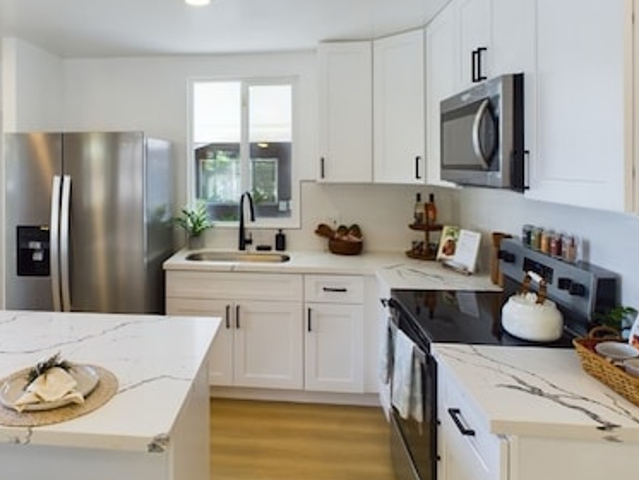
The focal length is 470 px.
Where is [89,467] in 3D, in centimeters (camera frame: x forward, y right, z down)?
(132, -65, 63)

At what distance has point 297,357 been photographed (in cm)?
309

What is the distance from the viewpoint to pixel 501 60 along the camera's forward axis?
1.90 metres

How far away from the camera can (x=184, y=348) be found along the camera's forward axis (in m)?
1.64

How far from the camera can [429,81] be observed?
9.27 ft

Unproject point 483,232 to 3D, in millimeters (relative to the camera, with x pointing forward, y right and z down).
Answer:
(3052, 955, -73)

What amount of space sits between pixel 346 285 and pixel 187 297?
40.1 inches

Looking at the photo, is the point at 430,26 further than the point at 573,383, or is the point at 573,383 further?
the point at 430,26

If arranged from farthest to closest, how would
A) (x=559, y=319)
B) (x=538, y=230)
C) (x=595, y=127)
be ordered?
(x=538, y=230) → (x=559, y=319) → (x=595, y=127)

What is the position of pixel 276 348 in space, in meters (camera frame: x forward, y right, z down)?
(3.09, -0.30, 0.67)

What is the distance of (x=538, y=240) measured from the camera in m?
2.34

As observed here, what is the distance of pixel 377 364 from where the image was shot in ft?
10.0

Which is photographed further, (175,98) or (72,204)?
(175,98)

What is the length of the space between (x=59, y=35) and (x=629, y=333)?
321cm

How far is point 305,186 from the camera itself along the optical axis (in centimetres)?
357

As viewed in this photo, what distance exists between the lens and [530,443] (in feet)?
4.51

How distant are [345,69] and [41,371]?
8.51ft

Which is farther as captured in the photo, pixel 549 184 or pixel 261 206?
pixel 261 206

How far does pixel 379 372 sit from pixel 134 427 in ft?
6.42

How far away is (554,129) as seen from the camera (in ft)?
5.11

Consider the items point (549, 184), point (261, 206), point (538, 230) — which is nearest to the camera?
point (549, 184)

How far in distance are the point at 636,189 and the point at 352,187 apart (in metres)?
2.39

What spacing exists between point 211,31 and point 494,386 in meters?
2.41
